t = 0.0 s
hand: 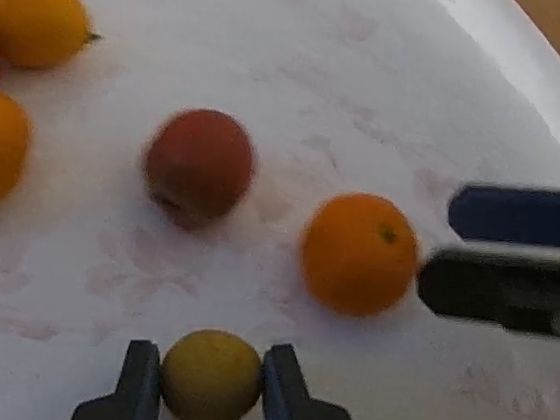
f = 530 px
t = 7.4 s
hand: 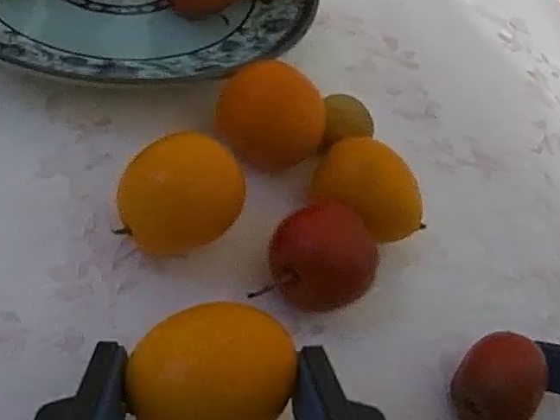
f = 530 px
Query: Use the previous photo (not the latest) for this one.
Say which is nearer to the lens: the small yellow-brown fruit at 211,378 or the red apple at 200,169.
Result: The small yellow-brown fruit.
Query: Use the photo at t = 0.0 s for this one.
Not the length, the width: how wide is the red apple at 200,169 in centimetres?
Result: About 3.2 centimeters.
